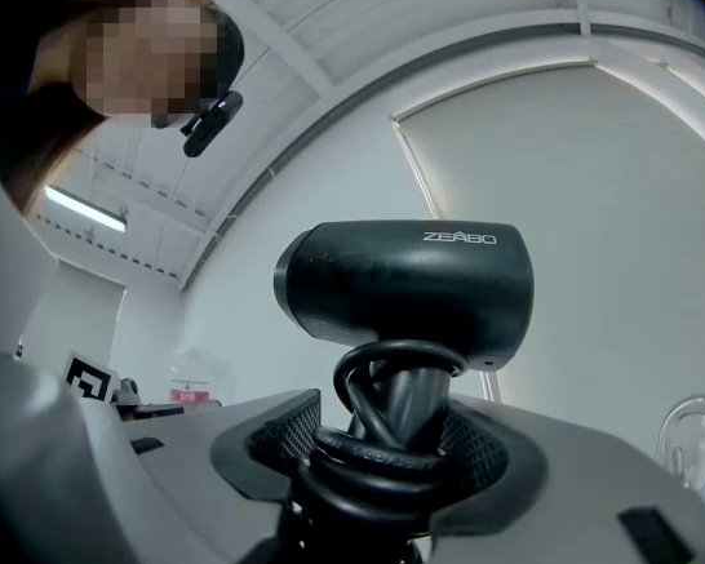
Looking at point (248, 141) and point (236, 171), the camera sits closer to point (248, 141).
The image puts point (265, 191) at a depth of 5.4 ft.
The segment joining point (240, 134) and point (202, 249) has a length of 5.4 ft.
